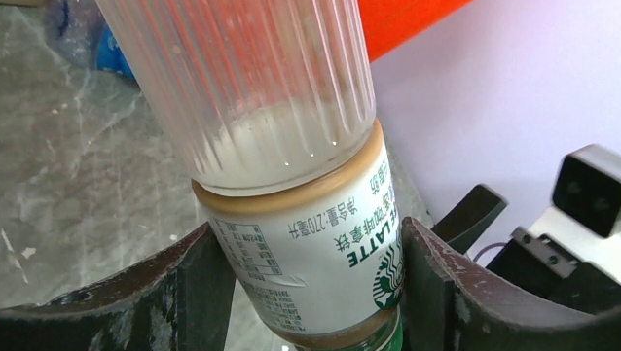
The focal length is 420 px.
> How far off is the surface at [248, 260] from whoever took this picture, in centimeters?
About 10.9 centimeters.
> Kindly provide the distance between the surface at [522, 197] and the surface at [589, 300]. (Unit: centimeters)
About 55.5 centimeters.
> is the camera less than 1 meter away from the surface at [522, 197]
Yep.
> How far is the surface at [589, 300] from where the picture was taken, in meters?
About 0.211 meters.
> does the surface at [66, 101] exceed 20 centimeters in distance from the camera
Yep.
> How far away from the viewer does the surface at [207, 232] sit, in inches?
About 4.8 inches.
